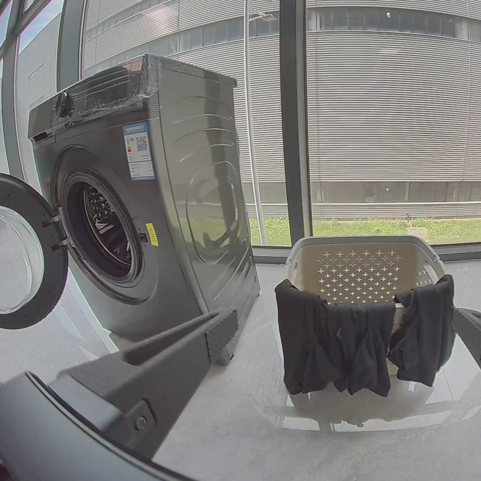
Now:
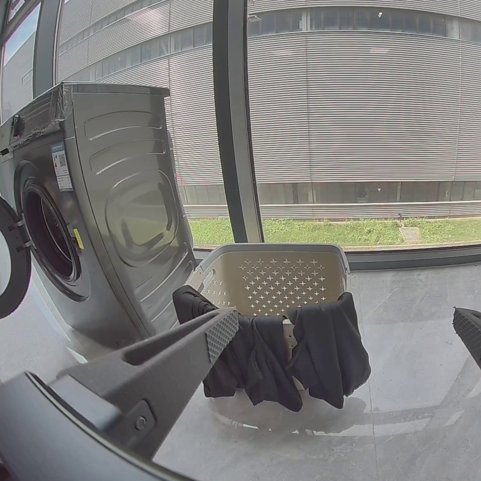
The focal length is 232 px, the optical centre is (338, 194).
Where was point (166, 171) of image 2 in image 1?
[233, 164]
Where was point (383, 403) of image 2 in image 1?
[457, 381]
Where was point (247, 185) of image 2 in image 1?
[305, 180]
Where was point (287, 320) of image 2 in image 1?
[399, 303]
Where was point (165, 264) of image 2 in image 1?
[231, 262]
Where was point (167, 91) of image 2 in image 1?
[234, 82]
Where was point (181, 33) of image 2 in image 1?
[236, 25]
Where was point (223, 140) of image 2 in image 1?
[287, 134]
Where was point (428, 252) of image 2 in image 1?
[467, 246]
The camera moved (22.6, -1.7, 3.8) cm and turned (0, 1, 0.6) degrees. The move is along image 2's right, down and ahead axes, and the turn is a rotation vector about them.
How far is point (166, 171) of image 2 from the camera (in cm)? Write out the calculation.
Match in image 1: (233, 164)
Lens distortion: too large to triangulate
Depth by eye ≈ 67.4 cm
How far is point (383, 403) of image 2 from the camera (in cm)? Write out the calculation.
Match in image 1: (457, 381)
Lens distortion: too large to triangulate
Depth by eye ≈ 49.2 cm
